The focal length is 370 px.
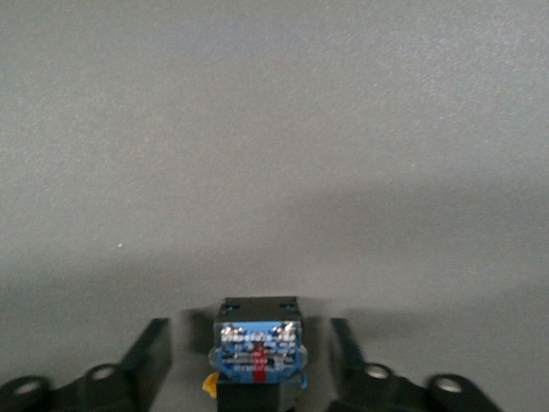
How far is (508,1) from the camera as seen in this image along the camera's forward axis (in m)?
0.154

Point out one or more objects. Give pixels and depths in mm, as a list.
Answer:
- yellow-capped blue button (256, 355): 136 mm

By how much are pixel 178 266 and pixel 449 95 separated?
13.8cm

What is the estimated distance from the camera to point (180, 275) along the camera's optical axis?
16.2 cm

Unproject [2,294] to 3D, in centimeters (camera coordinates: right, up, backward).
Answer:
(-12.4, -4.0, -16.2)

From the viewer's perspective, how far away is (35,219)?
0.521 feet

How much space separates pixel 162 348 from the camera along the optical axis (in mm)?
149

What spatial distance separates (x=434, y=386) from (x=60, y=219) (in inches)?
6.19

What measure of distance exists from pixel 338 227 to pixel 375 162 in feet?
0.105

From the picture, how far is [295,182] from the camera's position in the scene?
0.159m

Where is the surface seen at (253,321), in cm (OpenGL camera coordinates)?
(-0.8, -4.4, -13.8)

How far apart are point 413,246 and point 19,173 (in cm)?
17.6

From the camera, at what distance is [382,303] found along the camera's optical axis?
0.164m

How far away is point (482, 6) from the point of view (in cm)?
15.4

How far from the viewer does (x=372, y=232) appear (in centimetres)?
16.1
